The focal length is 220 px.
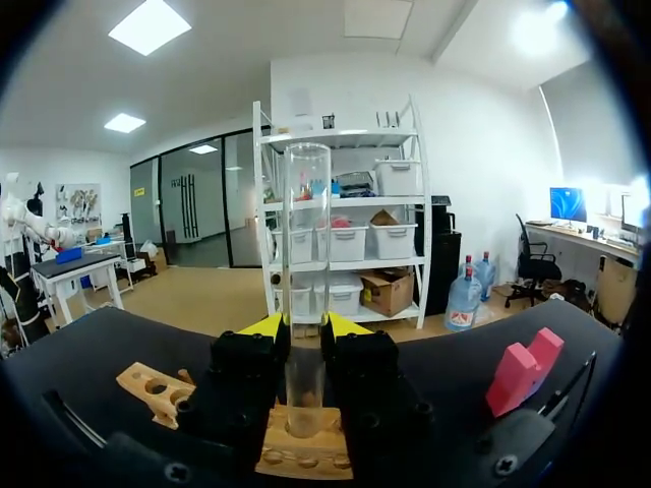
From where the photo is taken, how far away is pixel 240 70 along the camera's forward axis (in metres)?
1.830

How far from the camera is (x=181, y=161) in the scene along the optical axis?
314.3 centimetres

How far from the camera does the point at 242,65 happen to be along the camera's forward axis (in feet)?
5.680

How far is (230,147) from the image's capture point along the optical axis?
9.984 feet

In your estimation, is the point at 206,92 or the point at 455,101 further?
the point at 206,92

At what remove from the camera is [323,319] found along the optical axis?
0.094m

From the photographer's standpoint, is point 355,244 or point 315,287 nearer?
point 315,287

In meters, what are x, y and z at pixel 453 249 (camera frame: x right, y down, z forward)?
(1.110, 0.103, 1.432)

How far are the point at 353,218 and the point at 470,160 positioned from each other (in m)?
1.371

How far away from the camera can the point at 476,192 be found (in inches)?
64.70

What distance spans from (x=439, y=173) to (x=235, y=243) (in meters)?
3.031

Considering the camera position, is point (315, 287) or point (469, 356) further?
point (469, 356)

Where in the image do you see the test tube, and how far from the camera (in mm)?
[306,223], 92 mm

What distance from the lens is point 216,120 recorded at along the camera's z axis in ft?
9.546

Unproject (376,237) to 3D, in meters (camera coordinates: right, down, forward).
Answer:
(0.418, 0.006, 1.351)

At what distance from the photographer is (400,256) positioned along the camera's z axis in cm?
134.5

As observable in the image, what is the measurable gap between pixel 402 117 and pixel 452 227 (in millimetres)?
1075

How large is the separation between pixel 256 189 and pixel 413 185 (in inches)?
40.46
